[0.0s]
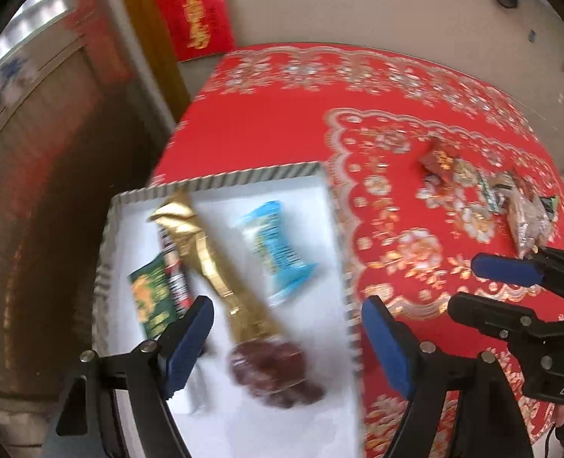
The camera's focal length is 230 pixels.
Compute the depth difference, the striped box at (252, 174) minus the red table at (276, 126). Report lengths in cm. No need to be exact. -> -8cm
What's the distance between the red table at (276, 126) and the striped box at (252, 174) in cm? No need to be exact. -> 12cm
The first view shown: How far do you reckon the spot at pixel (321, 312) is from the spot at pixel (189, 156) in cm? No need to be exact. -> 24cm
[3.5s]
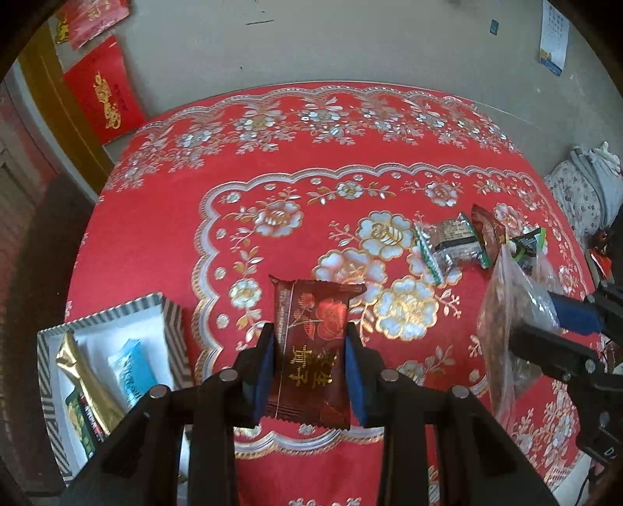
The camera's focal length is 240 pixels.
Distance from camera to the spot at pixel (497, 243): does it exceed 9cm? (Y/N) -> Y
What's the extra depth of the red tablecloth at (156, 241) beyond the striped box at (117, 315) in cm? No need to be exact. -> 6cm
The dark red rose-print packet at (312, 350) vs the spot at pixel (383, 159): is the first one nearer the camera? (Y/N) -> Y
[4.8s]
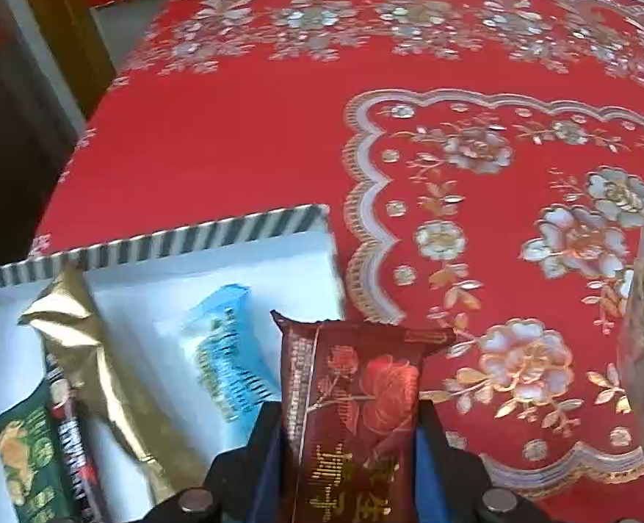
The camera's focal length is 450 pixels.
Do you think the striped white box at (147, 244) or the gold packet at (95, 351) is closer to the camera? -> The gold packet
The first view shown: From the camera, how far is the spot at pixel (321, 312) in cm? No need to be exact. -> 18cm
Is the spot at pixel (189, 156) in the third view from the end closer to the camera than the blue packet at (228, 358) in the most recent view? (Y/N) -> N
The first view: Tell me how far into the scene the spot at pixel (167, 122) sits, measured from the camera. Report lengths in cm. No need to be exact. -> 56cm
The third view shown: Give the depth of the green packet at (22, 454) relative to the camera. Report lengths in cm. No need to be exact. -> 18cm
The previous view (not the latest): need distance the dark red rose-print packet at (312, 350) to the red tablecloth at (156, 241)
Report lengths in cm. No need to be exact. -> 22cm
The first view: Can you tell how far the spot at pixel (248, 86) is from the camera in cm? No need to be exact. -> 34cm
